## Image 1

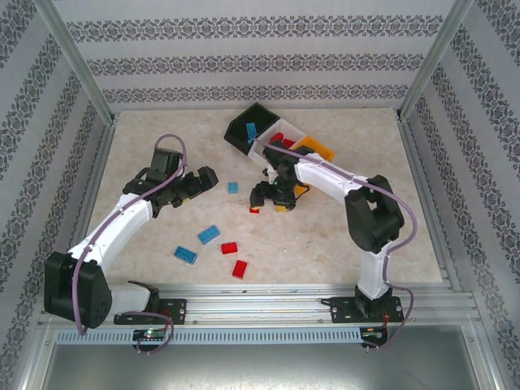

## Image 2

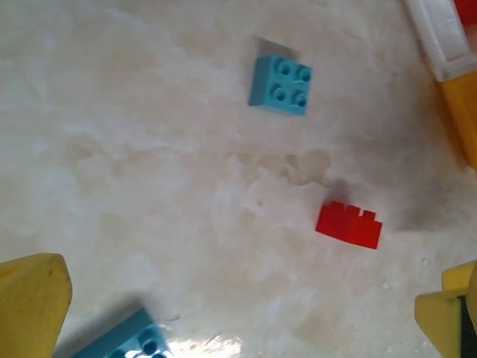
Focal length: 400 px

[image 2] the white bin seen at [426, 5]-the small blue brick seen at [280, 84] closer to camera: small blue brick
